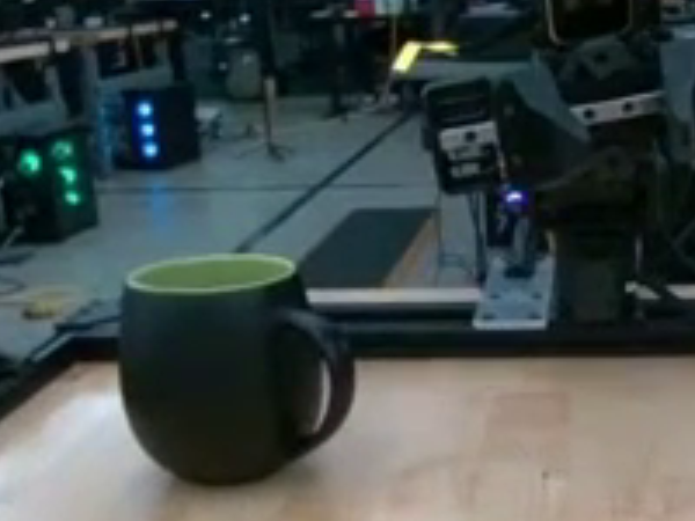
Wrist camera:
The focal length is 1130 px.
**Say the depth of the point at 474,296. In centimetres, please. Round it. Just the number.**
84

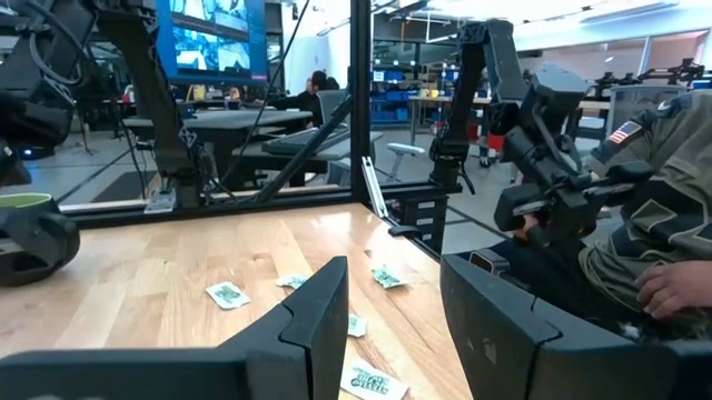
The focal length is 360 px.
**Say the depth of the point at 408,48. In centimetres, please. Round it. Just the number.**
500

